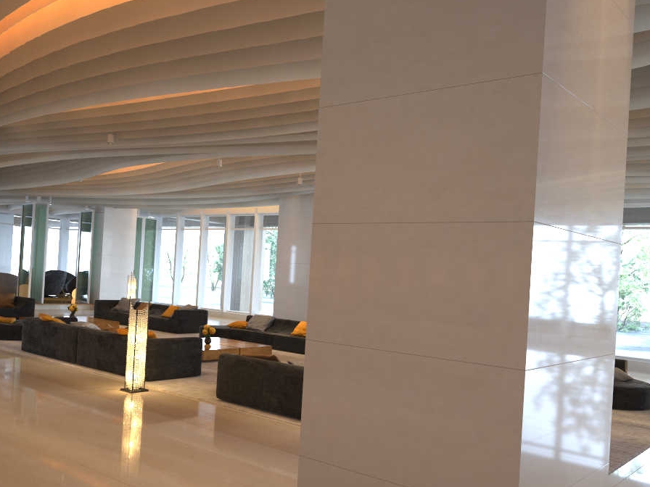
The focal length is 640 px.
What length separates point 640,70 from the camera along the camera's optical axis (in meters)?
6.28

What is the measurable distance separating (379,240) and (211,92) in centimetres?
625

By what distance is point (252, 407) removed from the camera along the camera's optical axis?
7461mm

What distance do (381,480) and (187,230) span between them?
835 inches

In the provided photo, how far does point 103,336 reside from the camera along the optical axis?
9549mm

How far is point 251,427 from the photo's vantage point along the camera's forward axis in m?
6.57

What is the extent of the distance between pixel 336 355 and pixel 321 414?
0.33m

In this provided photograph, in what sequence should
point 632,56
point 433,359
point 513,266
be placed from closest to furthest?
point 513,266 < point 433,359 < point 632,56

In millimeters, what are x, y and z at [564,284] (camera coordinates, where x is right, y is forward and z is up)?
(1112, 2939, -190)

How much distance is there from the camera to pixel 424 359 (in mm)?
2952

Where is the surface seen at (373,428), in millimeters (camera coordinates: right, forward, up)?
(240, 3111, -910)

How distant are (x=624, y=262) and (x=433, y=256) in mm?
12140

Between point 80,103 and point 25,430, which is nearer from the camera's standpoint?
point 25,430

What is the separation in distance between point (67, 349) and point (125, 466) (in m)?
5.66

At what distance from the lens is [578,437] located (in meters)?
3.14

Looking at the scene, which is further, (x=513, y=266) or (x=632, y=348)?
(x=632, y=348)

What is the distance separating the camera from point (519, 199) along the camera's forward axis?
271 centimetres

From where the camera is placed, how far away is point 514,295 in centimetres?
269

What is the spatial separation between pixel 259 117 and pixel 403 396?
658 cm

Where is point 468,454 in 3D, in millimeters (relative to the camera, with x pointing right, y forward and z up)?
(631, 2767, -929)

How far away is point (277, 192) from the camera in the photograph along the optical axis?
15.4 meters

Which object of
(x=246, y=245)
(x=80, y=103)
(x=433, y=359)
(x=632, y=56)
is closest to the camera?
(x=433, y=359)
